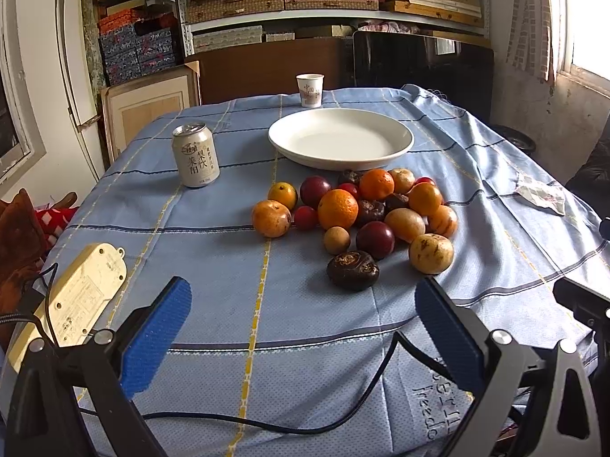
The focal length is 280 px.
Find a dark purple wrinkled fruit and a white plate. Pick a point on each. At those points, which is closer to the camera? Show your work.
Dark purple wrinkled fruit: pixel (352, 270), depth ≈ 23.3 cm
White plate: pixel (332, 139), depth ≈ 51.0 cm
Depths: 23.3 < 51.0
Closer: dark purple wrinkled fruit
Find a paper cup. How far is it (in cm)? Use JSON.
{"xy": [310, 83], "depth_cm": 66.1}
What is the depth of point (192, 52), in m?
1.30
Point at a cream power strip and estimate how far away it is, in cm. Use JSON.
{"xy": [94, 278], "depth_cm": 21.4}
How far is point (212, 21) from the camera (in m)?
1.20
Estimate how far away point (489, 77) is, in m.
1.33
